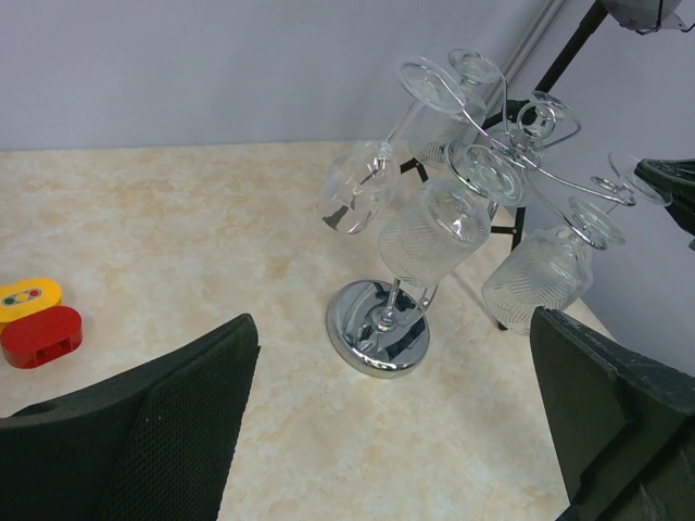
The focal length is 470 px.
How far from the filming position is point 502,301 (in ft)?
1.310

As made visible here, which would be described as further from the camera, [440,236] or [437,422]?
[437,422]

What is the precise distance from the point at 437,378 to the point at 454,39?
0.613 metres

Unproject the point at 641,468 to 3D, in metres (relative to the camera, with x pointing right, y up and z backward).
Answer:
(0.052, -0.037, -0.077)

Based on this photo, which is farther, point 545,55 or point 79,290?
point 545,55

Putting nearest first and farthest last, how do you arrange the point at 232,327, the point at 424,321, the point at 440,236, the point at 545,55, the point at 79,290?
the point at 232,327 < the point at 440,236 < the point at 79,290 < the point at 424,321 < the point at 545,55

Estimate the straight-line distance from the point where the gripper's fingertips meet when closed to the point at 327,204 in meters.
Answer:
0.328

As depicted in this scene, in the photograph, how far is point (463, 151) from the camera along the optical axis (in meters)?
0.339

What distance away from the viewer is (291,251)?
2.242ft

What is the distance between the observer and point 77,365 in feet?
1.612

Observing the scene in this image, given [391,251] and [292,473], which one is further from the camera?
[292,473]

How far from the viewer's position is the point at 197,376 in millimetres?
107

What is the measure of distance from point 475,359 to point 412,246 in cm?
36.6

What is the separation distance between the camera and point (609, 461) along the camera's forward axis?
0.293ft

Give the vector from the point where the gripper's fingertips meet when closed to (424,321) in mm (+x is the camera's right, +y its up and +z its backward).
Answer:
(93, -67, -509)

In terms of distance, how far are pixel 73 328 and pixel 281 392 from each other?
0.216 m

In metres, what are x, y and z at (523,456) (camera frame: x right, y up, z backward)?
(0.232, -0.258, -0.594)

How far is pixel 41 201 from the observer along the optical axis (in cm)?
59.7

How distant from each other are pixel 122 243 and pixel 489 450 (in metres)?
0.523

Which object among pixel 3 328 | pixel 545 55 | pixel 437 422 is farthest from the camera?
pixel 545 55

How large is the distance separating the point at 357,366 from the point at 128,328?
0.262 metres

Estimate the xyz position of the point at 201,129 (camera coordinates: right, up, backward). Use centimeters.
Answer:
(-22.0, 19.9, -74.0)

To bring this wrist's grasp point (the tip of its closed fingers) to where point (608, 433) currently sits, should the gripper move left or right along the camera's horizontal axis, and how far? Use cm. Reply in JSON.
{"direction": "right", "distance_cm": 3.6}

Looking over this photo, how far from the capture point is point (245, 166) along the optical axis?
76.1 centimetres

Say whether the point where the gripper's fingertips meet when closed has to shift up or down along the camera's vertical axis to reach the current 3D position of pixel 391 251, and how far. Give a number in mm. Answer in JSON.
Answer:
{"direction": "up", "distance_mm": 27}

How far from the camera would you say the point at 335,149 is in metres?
0.877

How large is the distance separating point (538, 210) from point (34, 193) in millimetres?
859
